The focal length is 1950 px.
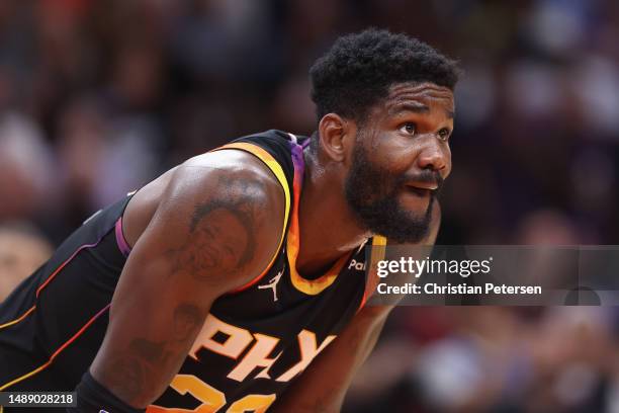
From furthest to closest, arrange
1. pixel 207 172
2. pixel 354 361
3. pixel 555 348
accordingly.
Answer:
pixel 555 348 > pixel 354 361 > pixel 207 172

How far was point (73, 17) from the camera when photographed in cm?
1476

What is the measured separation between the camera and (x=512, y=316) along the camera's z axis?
11.7 meters

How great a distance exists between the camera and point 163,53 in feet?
47.5

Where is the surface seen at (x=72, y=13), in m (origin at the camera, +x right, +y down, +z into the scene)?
(-1.80, -1.46, 14.84)

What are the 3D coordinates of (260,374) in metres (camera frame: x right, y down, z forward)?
(-0.17, 0.57, 6.68)

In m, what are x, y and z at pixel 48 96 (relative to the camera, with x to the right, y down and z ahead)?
(-1.85, -0.78, 13.84)

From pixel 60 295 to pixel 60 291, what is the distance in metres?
0.02

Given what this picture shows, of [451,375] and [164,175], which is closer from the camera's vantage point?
[164,175]

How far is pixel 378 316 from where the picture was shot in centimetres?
737

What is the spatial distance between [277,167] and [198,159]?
1.04 feet

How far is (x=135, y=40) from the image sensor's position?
14492mm

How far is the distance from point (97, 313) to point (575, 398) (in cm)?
528

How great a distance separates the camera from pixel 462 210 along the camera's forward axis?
1326cm

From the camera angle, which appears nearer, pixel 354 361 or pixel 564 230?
pixel 354 361

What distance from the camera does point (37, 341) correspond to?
6586 millimetres

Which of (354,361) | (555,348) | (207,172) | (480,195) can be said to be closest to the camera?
(207,172)

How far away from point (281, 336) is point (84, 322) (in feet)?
2.15

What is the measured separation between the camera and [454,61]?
21.1 feet

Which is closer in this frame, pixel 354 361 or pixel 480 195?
pixel 354 361

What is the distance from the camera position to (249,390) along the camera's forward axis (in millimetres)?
6797

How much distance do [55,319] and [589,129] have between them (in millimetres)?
8251

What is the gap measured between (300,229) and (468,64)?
8.49 m
